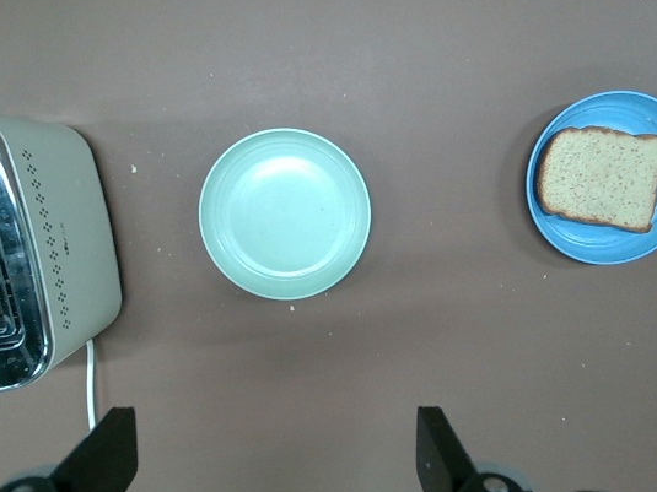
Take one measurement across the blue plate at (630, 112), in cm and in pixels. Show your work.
Actual size ≈ 19.8 cm
Edges: (611, 91), (611, 263)
Size in the image = 263 − 91 = 172 px
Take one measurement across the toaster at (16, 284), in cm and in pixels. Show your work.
Actual size ≈ 24.1 cm
Edges: (16, 118), (16, 387)
Size in the image = 387 − 118 = 269 px
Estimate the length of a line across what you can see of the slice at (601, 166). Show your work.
Actual size ≈ 10.7 cm
Edges: (591, 222), (608, 129)
Size in the image = √((608 − 591)² + (222 − 129)²) = 95 px
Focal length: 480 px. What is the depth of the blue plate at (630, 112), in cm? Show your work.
Depth = focal length × actual size ÷ size in the image = 480 × 19.8 ÷ 172 = 55.3 cm
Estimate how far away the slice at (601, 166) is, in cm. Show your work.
Depth = focal length × actual size ÷ size in the image = 480 × 10.7 ÷ 95 = 54.1 cm
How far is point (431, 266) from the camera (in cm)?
57.9
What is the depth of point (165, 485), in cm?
62.4
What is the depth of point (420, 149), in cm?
55.8
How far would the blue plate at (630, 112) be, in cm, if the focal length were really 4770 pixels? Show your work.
Depth = focal length × actual size ÷ size in the image = 4770 × 19.8 ÷ 172 = 549.1 cm
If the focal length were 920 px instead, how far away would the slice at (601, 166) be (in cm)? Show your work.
Depth = focal length × actual size ÷ size in the image = 920 × 10.7 ÷ 95 = 103.6 cm
